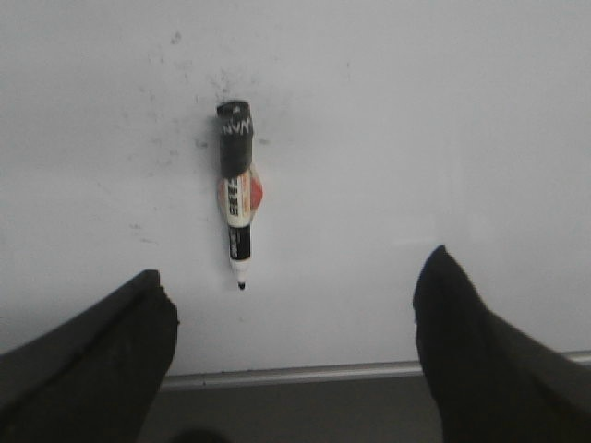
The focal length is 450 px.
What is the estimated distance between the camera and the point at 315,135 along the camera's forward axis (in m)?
0.294

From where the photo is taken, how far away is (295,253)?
337 mm

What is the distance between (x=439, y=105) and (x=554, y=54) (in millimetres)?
73

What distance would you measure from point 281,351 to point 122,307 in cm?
31.5

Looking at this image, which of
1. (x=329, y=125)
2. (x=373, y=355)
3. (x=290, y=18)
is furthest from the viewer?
(x=373, y=355)

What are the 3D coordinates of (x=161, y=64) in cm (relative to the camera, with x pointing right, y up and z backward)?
(-7.9, 8.0, -26.6)

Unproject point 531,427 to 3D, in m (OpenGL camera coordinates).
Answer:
(0.035, -0.034, -0.069)

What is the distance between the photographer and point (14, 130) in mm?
280

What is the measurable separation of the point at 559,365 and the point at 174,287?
30.5 centimetres

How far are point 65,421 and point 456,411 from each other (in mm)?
70

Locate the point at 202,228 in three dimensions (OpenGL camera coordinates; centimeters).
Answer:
(-6.7, -1.9, -32.2)

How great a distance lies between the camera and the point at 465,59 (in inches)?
10.90

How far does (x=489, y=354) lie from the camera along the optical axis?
8.1cm

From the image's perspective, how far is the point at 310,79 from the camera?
0.277 meters

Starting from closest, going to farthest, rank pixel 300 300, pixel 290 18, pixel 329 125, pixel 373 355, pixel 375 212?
1. pixel 290 18
2. pixel 329 125
3. pixel 375 212
4. pixel 300 300
5. pixel 373 355

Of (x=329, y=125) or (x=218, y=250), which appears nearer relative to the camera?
(x=329, y=125)

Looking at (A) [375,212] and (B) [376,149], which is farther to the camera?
(A) [375,212]

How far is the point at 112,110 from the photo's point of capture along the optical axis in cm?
27.8

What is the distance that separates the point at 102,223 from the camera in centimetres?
31.5

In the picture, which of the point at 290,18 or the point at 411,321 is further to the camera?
the point at 411,321

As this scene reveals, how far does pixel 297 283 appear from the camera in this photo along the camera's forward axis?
1.152 ft

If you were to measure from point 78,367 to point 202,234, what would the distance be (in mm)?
252

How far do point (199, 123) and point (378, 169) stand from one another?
0.400ft
